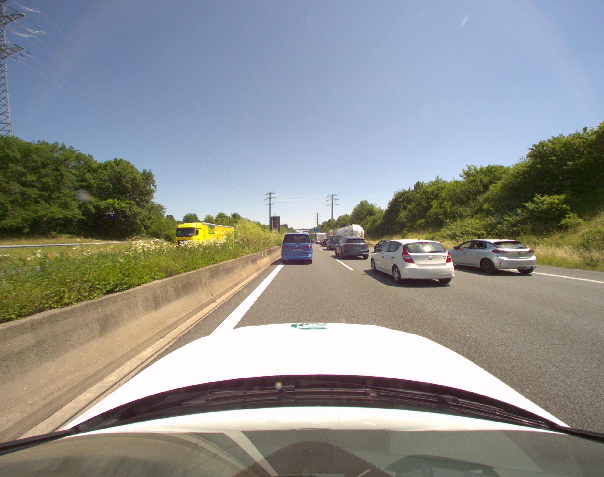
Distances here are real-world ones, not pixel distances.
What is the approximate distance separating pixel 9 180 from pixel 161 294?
5676 centimetres

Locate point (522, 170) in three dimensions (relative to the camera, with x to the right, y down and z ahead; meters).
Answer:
(22.08, -6.67, 23.05)

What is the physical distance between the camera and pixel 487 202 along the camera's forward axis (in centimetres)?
2752

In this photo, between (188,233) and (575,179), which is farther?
(188,233)

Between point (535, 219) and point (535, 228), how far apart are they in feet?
2.49

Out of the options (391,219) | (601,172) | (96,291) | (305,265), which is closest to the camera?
(96,291)

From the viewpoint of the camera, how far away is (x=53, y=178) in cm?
3901

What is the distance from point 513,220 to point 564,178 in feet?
24.0

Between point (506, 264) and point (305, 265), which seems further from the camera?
point (305, 265)

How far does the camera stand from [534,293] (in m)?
5.95

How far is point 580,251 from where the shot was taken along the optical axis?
12.9 meters

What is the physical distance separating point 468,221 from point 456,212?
17.9 feet

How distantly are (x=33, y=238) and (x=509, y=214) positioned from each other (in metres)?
69.3

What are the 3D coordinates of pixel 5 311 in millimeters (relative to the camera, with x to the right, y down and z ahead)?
(-2761, 676, 2073)

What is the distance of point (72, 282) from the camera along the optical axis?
263 cm

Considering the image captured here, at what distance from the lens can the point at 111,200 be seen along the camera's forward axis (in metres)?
47.4

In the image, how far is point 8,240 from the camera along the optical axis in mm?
36155

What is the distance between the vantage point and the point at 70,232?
47656mm

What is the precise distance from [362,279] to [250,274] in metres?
4.60

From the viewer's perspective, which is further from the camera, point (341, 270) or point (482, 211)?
point (482, 211)

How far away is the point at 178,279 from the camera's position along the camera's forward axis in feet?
14.7

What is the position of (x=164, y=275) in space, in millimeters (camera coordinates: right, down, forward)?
(-2632, 703, 4210)

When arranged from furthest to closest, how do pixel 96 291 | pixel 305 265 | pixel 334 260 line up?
pixel 334 260 → pixel 305 265 → pixel 96 291
